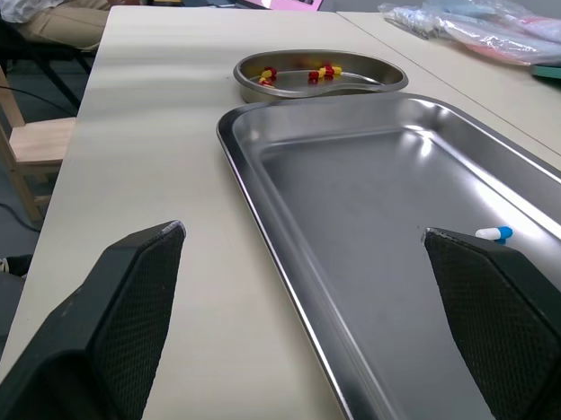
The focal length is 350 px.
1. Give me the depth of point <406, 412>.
13.2 centimetres
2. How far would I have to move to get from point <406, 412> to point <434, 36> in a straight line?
62.4 centimetres
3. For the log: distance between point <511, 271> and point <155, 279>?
7.4 centimetres
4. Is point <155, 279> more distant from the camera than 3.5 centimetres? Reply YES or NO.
YES
